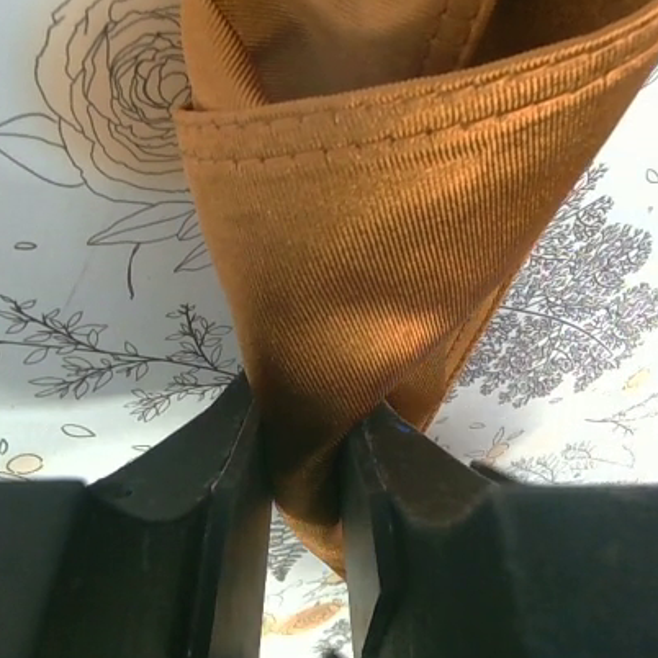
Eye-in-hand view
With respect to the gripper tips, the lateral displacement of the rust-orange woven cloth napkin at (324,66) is 0.4 cm to the right.
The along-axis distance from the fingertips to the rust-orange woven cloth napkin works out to 1.0 cm.
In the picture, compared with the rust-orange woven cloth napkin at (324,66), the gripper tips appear lower.
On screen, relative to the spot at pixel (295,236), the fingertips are lower.
